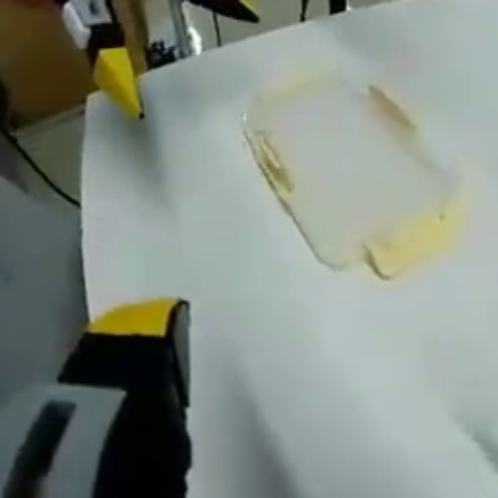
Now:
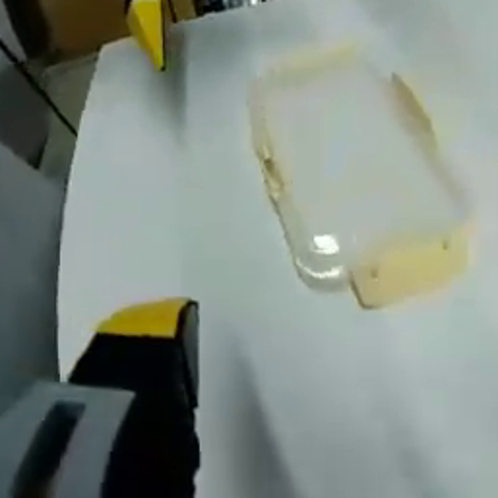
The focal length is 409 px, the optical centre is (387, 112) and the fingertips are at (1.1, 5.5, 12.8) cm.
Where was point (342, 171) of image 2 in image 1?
[340, 171]
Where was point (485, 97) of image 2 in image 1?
[455, 98]
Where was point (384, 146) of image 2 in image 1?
[374, 147]
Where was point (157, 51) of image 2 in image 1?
[133, 99]
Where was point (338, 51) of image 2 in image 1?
[316, 73]
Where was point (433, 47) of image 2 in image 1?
[403, 61]
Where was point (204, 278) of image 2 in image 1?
[230, 276]
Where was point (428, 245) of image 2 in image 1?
[427, 219]
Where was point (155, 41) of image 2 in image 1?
[130, 89]
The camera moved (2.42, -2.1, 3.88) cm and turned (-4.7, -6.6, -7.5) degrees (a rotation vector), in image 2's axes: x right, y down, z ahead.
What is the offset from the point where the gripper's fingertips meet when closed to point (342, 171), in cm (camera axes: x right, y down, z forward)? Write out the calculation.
In image 1: (340, 171)
Lens distortion: small
Without the rotation = (340, 171) rotated by (4.7, 6.6, 7.5) degrees = (382, 133)
Parallax in x = 382 − 342 = 40 px
Pixels from centre = 382 − 387 = -5 px
Depth = (focal length × move right − pixels from centre × move ahead) / parallax = (409 × 2.42 − (-5) × 3.88) / 40 = (989.78 − (-19.4)) / 40 = 1009.18 / 40 = 25.2 cm
Right of the camera = (x − centre x) × depth / focal length = (342 − 387) × 25.2 / 409 = -2.8 cm
Down from the camera = (y − centre y) × depth / focal length = (171 − 112) × 25.2 / 409 = 3.6 cm
Offset = (right, down, depth) − fingertips = (-2.8, 3.6, 25.2) − (1.1, 5.5, 12.8) = (-3.9, -1.9, 12.4) cm
Between the fingers? no
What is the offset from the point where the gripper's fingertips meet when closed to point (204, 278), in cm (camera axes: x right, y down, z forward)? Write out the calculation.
In image 1: (230, 276)
Lens distortion: too large to triangulate
Estimated depth ≈ 19.6 cm
Right of the camera ≈ -10.1 cm
Down from the camera ≈ 9.1 cm
Offset = (right, down, depth) − fingertips = (-10.1, 9.1, 19.6) − (1.1, 5.5, 12.8) = (-11.2, 3.6, 6.8) cm
Between the fingers? no
